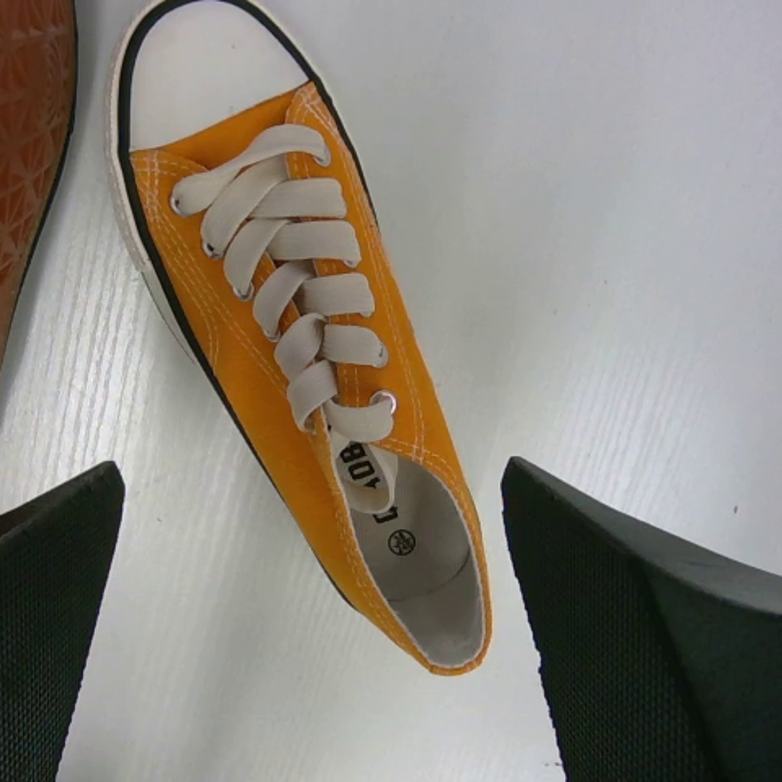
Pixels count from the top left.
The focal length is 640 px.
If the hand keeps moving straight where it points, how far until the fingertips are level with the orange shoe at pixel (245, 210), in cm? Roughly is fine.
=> 9cm.
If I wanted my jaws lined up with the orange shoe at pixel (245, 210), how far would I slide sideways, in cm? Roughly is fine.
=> 2cm left.
